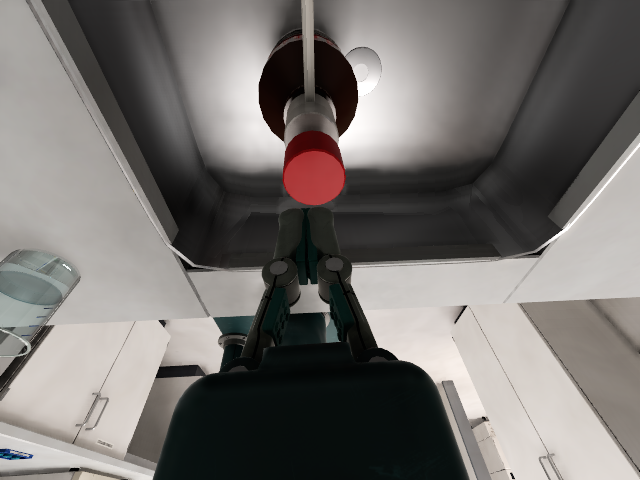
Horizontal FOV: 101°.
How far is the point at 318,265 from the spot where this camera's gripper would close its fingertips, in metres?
0.028

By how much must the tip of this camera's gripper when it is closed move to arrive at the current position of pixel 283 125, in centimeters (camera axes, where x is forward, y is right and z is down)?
(15.6, -3.2, -11.8)

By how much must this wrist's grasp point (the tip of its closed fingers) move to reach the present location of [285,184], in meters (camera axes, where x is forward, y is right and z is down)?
(0.047, -0.016, -0.033)

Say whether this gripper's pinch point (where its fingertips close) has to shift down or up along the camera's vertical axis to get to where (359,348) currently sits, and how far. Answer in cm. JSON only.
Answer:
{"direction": "down", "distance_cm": 3.4}

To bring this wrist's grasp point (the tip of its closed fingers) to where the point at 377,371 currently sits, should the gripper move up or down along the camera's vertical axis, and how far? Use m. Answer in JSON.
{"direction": "down", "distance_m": 0.030}

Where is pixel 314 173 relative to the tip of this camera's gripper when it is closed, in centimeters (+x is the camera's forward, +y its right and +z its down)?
(4.2, 0.2, -3.9)

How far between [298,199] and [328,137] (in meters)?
0.045

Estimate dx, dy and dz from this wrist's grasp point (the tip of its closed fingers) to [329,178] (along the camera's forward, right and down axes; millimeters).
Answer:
(45, 12, -36)

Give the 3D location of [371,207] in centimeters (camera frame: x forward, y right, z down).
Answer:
(50.9, 9.9, -6.3)

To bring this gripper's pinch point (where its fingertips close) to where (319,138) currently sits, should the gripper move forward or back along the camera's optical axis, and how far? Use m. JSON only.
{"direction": "forward", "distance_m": 0.045}

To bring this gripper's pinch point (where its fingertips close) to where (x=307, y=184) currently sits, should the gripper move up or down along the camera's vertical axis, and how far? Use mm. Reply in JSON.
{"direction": "up", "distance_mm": 33}

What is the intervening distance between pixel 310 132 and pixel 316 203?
46 mm

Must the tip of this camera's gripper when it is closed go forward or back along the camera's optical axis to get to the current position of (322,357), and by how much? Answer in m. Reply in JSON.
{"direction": "back", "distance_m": 0.058}

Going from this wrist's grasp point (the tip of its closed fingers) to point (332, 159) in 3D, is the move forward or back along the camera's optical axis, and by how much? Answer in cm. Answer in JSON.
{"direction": "forward", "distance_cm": 3.7}

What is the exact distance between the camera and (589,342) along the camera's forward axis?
1345mm

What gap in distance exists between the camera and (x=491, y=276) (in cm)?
43.2

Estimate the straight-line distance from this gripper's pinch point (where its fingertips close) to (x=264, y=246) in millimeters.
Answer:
321

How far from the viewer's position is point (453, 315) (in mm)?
2266

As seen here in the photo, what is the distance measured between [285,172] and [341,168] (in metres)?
0.034

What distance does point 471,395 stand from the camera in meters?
3.829
